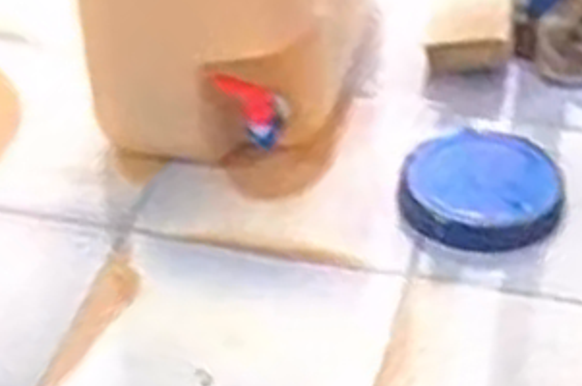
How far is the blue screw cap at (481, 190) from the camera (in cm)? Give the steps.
Edge pixels: (397, 190), (565, 190)
Physical span: about 12.3 cm
Apparent span = 565 - 397 = 168 px
Focal length: about 1340 px
Depth = focal length * physical span / apparent span = 1340 * 12.3 / 168 = 98.1 cm
